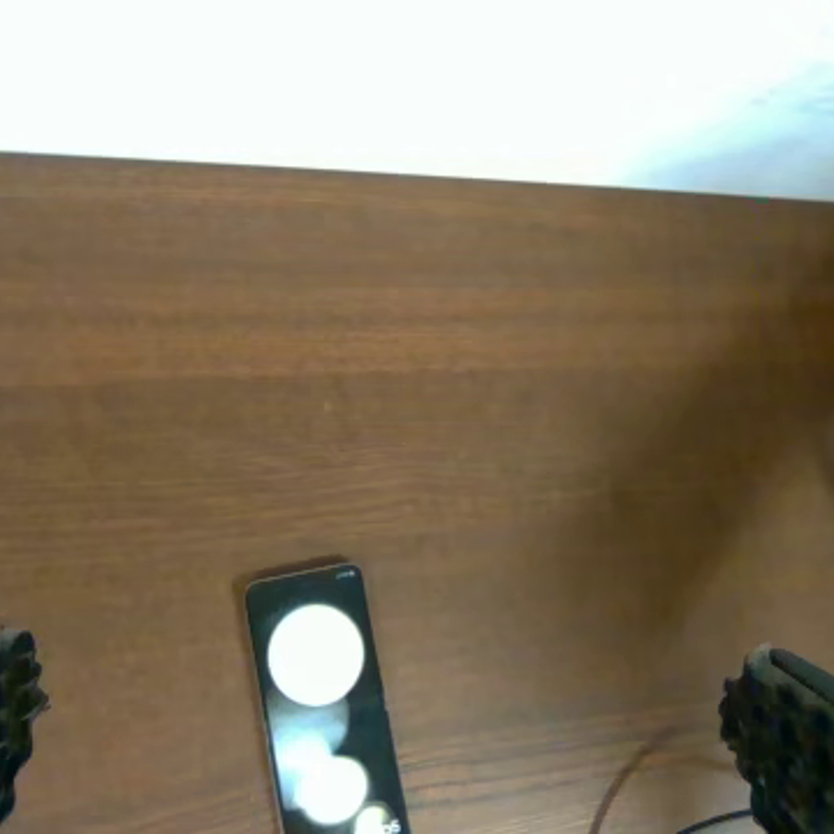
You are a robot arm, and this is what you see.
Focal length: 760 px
Operator: Along the tool's pointing axis, how far past the tip is the phone? I need it in meters.
Robot: roughly 0.232 m
Operator: Operator here: in the gripper camera, should I jog up or down to aim at the phone?
Robot: down
Operator: distance left right from fingers to the phone? I need it in meters.
Robot: left: 0.040 m
